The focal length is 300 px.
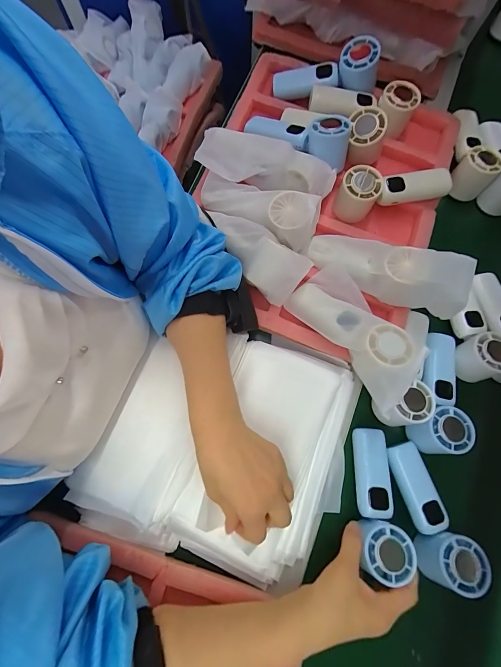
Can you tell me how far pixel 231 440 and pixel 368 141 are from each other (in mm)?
430

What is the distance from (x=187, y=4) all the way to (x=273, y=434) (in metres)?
0.897

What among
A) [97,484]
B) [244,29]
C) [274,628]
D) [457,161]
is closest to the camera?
[274,628]

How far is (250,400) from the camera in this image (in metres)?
0.339

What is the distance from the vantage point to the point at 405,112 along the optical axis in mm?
447

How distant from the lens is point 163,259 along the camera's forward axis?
29.9 cm

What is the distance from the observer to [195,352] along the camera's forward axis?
306mm

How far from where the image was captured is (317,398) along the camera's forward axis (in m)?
0.347

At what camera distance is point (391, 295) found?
0.374m

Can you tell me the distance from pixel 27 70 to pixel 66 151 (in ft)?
0.131

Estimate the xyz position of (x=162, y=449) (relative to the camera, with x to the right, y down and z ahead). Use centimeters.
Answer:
(-10.1, 13.3, 34.3)

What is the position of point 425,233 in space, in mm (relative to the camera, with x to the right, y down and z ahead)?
(273, -156, 466)

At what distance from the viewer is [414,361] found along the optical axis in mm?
325

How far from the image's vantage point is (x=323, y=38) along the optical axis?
0.539m

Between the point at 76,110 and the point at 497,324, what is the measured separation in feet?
1.672

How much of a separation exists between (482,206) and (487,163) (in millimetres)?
65

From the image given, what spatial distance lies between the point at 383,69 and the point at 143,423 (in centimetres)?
67.0

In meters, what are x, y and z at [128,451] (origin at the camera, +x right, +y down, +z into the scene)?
(-0.140, 0.135, 0.343)

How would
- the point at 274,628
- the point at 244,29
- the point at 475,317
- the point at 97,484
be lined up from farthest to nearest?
the point at 244,29 → the point at 475,317 → the point at 97,484 → the point at 274,628

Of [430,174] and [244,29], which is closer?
[430,174]

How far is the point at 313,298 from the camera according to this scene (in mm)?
383

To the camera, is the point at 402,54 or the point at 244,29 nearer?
the point at 402,54

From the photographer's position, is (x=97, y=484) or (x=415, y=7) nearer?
(x=97, y=484)
